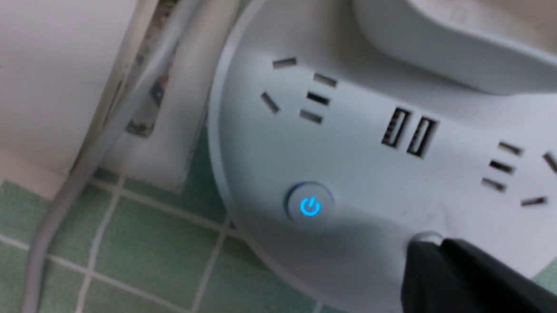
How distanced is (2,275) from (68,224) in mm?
39

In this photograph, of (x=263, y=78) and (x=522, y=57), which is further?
(x=263, y=78)

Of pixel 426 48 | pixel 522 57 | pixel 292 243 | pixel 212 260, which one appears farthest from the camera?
pixel 212 260

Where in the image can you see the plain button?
(426, 239)

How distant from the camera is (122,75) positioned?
0.464 ft

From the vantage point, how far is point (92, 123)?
13.9cm

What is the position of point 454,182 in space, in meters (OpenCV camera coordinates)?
(0.058, 0.008, 0.141)

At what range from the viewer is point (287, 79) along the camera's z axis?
5.50 inches

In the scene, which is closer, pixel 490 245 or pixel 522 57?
pixel 522 57

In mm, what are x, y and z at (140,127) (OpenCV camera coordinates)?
(-54, -11, 169)

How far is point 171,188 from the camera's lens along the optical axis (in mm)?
173

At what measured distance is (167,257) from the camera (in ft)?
0.582

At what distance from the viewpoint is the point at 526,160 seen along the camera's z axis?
139 mm

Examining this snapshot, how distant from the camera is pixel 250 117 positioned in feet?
0.467

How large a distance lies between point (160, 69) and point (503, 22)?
11.2 centimetres

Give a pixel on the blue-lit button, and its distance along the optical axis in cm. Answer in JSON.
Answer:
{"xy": [310, 206], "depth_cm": 14.3}

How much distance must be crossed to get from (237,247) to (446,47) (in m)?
0.113

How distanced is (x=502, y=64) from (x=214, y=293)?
0.137m

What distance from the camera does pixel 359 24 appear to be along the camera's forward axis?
0.133 metres
